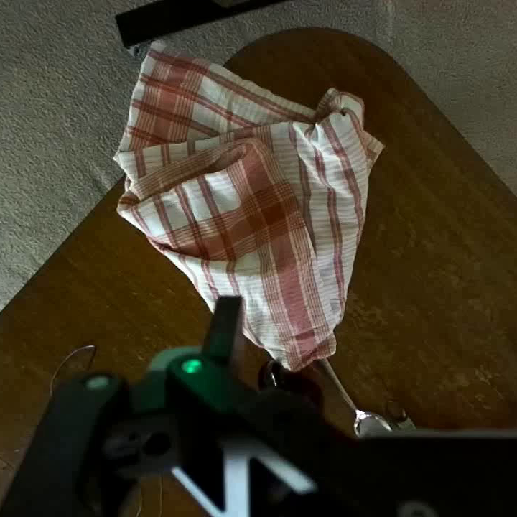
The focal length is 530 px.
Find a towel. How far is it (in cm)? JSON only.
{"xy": [245, 164], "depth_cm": 54.5}
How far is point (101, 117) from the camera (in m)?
1.38
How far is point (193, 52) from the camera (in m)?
1.29
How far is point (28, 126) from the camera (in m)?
1.41
